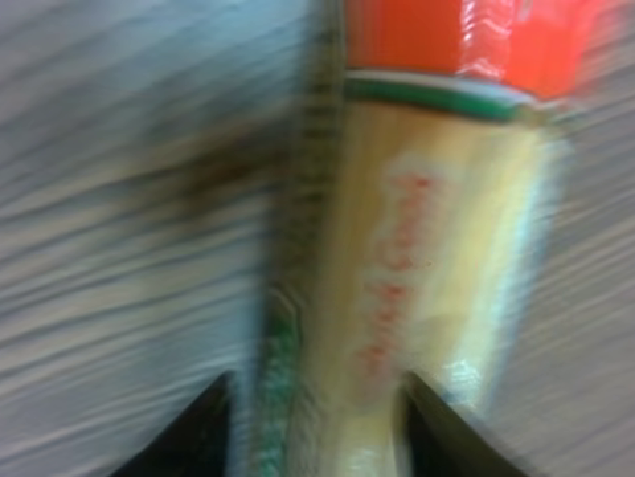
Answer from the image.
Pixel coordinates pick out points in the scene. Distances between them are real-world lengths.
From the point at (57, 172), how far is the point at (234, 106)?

52 millimetres

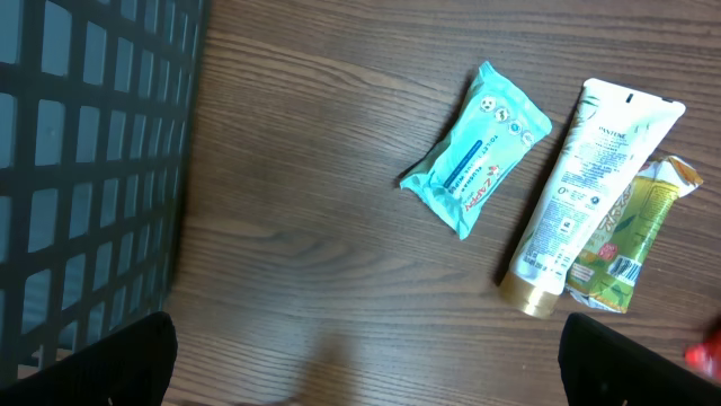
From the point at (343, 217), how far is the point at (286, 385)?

185 millimetres

